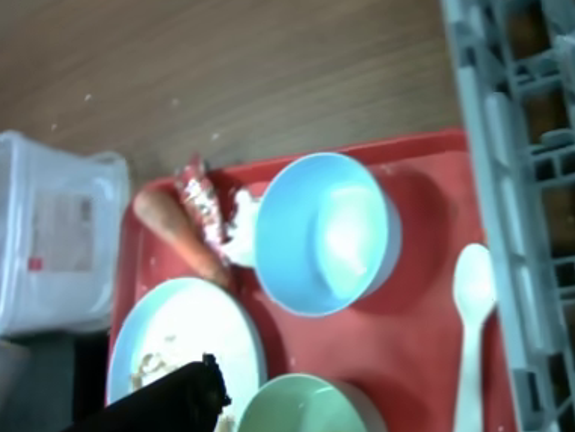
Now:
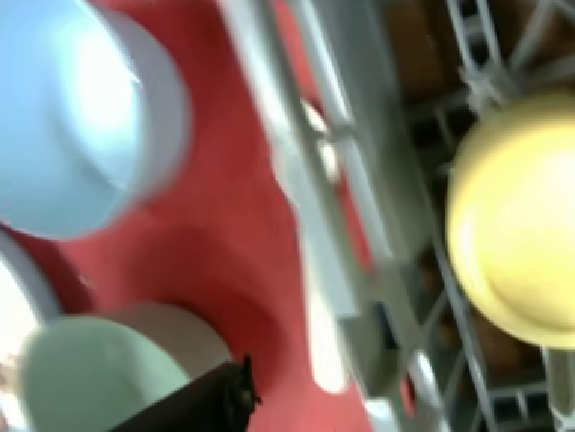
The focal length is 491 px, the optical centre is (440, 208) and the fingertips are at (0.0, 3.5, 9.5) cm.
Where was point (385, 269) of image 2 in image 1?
[536, 354]
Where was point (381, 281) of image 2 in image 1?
[535, 359]
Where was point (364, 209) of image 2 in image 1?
[527, 312]
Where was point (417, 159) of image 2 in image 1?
[558, 293]
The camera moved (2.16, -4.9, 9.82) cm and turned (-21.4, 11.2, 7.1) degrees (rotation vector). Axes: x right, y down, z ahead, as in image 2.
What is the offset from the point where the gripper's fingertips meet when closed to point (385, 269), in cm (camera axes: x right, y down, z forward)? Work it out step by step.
In image 1: (536, 354)
Lens distortion: small
Corrected for the turn = (536, 354) rotated by (21.4, -11.2, -7.1) degrees = (442, 159)
Parallax in y = 159 - 269 = -110 px
Pixels from centre = 159 - 208 = -49 px
Depth = (focal length * move down - pixels from centre * move ahead) / parallax = (491 * (-4.9) - (-49) * 9.82) / (-110) = (-2405.9 - (-481.18)) / (-110) = -1924.72 / (-110) = 17.5 cm
Right of the camera = (x - centre x) * depth / focal length = (385 - 440) * 17.5 / 491 = -2.0 cm
Down from the camera = (y - centre y) * depth / focal length = (269 - 208) * 17.5 / 491 = 2.2 cm
Offset = (right, down, depth) - fingertips = (-2.0, 2.2, 17.5) - (0.0, 3.5, 9.5) = (-2.0, -1.3, 8.0) cm
Between the fingers? no
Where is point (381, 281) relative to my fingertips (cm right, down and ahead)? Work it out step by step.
In image 1: (535, 359)
Lens distortion: small
Corrected for the turn = (535, 359) rotated by (21.4, -11.2, -7.1) degrees = (441, 164)
Parallax in y = 164 - 281 = -117 px
Pixels from centre = 164 - 208 = -44 px
Depth = (focal length * move down - pixels from centre * move ahead) / parallax = (491 * (-4.9) - (-44) * 9.82) / (-117) = (-2405.9 - (-432.08)) / (-117) = -1973.82 / (-117) = 16.9 cm
Right of the camera = (x - centre x) * depth / focal length = (381 - 440) * 16.9 / 491 = -2.0 cm
Down from the camera = (y - centre y) * depth / focal length = (281 - 208) * 16.9 / 491 = 2.5 cm
Offset = (right, down, depth) - fingertips = (-2.0, 2.5, 16.9) - (0.0, 3.5, 9.5) = (-2.0, -1.0, 7.4) cm
Between the fingers? no
